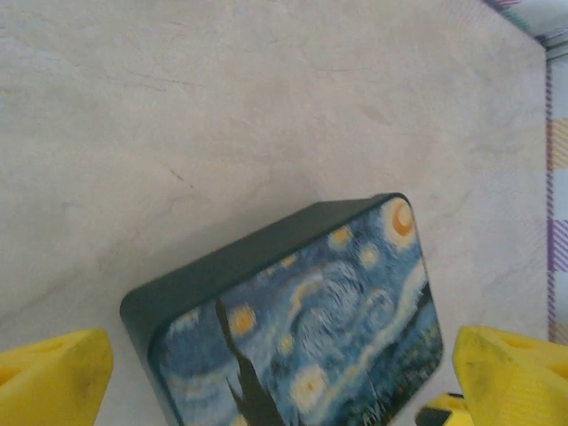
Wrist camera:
(1) Depth order question: does the point at x=366, y=289 come after the point at x=338, y=137 going away from the camera? Answer yes or no.
Solution: No.
(2) Which of these two is further from the camera: the point at x=147, y=169, the point at x=476, y=53?
Solution: The point at x=476, y=53.
(3) Okay, the point at x=176, y=14 versus the point at x=547, y=406: which one's closer to the camera?
Solution: The point at x=547, y=406.
(4) How much distance separates the camera from the point at x=497, y=60?
Solution: Approx. 45.9 cm.
(5) distance from the point at x=497, y=60 to the point at x=147, y=169?
Solution: Approx. 48.2 cm.
(6) Can you estimate how far the point at x=366, y=289 is from the point at x=476, y=53?
Solution: Approx. 38.8 cm.
